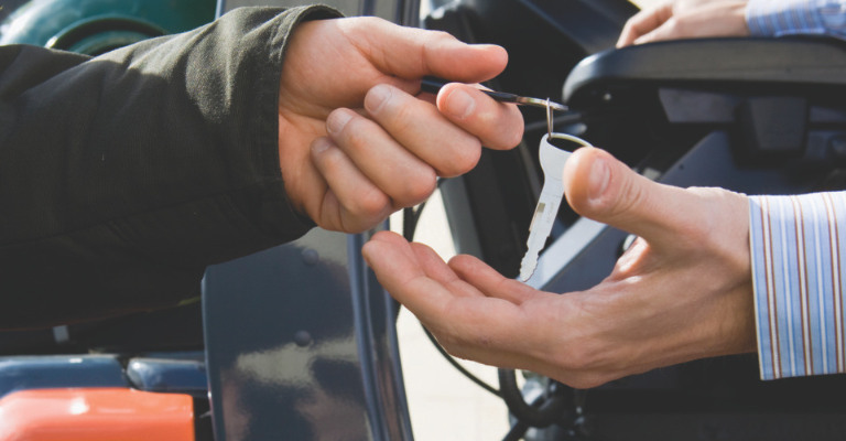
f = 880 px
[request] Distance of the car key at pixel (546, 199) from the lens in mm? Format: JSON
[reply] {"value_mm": 408}
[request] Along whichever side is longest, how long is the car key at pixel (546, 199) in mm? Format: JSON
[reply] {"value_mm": 70}
